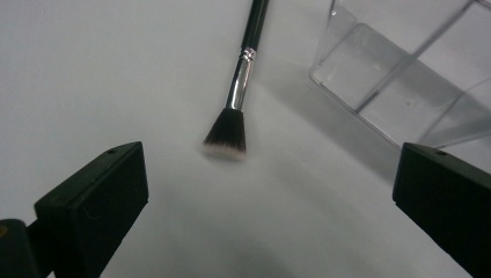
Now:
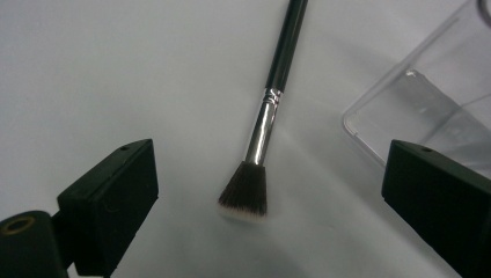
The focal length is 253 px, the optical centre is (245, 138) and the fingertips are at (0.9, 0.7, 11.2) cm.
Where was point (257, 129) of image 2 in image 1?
[234, 81]
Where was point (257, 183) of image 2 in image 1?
[236, 124]
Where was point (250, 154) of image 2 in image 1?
[230, 102]
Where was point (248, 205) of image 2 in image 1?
[228, 141]
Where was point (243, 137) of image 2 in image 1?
[223, 92]
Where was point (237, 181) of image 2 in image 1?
[219, 123]
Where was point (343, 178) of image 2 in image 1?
[312, 120]
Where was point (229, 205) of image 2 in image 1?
[212, 142]
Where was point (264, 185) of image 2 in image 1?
[242, 127]
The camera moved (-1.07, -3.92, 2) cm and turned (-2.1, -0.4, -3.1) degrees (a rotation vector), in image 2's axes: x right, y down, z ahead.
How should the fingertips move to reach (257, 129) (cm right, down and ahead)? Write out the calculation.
Same point in image 1: (234, 81)
Lens distortion: small
With the camera's turn undone = (234, 81) rotated by (2.1, 0.4, 3.1) degrees = (239, 71)
Parallax in y = 71 - 129 = -58 px
Pixels from centre = 71 - 138 = -67 px
Depth = (focal length * move down - pixels from centre * move ahead) / parallax = (253 * (-3.92) - (-67) * 2) / (-58) = (-991.76 - (-134)) / (-58) = -857.76 / (-58) = 14.8 cm
Right of the camera = (x - centre x) * depth / focal length = (257 - 245) * 14.8 / 253 = 0.7 cm
Down from the camera = (y - centre y) * depth / focal length = (129 - 138) * 14.8 / 253 = -0.5 cm
From the fingertips = (right, down, depth) - fingertips = (0.7, -0.5, 14.8) - (0.9, 0.7, 11.2) = (-0.2, -1.2, 3.6) cm
Between the fingers? no
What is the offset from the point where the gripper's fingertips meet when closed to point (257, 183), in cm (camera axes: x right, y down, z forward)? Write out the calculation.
Same point in image 1: (236, 124)
Lens distortion: small
With the camera's turn undone = (236, 124) rotated by (2.1, 0.4, 3.1) degrees = (239, 114)
Parallax in y = 114 - 183 = -69 px
Pixels from centre = 114 - 138 = -24 px
Depth = (focal length * move down - pixels from centre * move ahead) / parallax = (253 * (-3.92) - (-24) * 2) / (-69) = (-991.76 - (-48)) / (-69) = -943.76 / (-69) = 13.7 cm
Right of the camera = (x - centre x) * depth / focal length = (257 - 245) * 13.7 / 253 = 0.6 cm
Down from the camera = (y - centre y) * depth / focal length = (183 - 138) * 13.7 / 253 = 2.4 cm
From the fingertips = (right, down, depth) - fingertips = (0.6, 2.4, 13.7) - (0.9, 0.7, 11.2) = (-0.3, 1.7, 2.5) cm
Between the fingers? no
